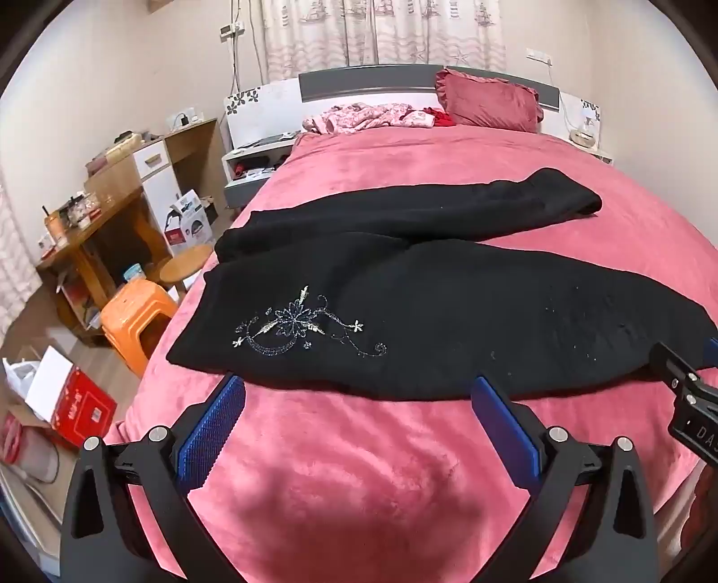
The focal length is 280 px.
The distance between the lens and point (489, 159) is 66.3 cm.
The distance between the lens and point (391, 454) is 17.6 cm.
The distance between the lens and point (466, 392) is 19.9 cm.
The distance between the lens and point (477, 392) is 10.4 cm.
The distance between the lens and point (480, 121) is 128.4 cm.
